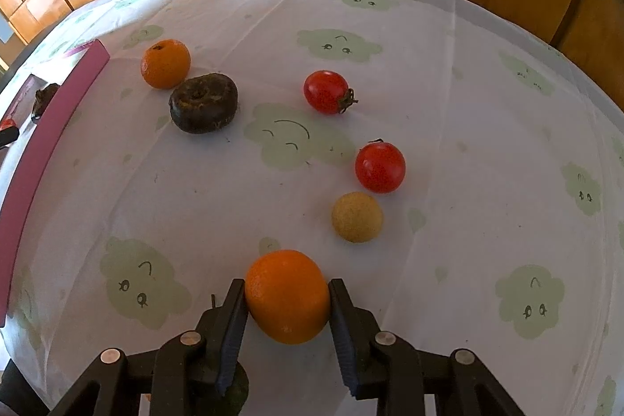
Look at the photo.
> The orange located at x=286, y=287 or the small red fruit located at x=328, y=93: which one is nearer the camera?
The orange
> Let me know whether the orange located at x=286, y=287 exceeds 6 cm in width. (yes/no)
No
